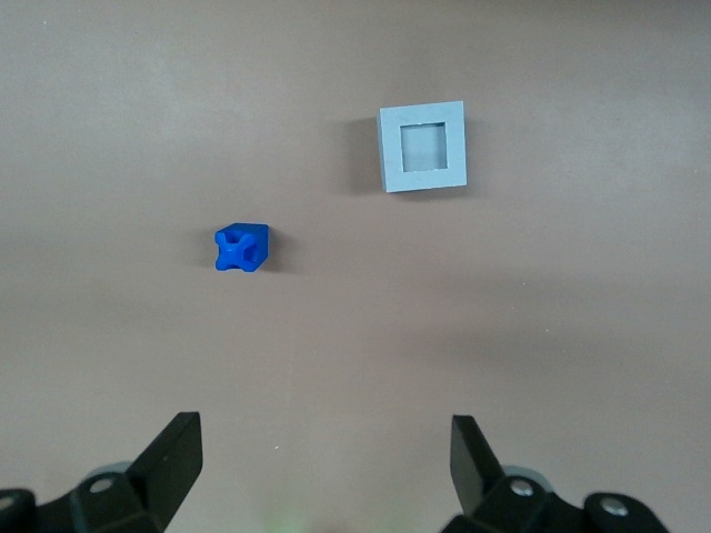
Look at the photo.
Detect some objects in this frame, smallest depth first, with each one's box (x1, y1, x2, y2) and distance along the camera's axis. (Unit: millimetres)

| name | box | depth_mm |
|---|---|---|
| blue plastic block | [377, 101, 467, 192] | 480 |
| blue plastic block | [214, 223, 269, 272] | 481 |

